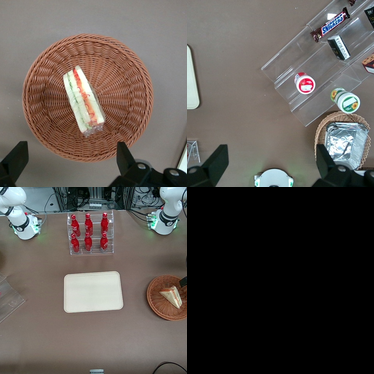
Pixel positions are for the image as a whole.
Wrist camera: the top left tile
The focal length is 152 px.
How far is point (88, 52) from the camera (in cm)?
35.0
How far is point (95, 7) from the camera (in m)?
0.35
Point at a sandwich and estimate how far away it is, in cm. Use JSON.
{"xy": [83, 102], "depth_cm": 28.8}
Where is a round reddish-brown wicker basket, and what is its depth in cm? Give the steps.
Location: (49, 70)
Endpoints: (32, 131), (142, 64)
Size in pixels = √((142 − 32)² + (131 − 64)²) = 129 px
Actual size ≈ 28.8 cm
Distance from the camera = focal length × actual size / size in pixels = 152 × 28.8 / 129 = 33.9 cm
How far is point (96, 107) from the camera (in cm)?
27.8
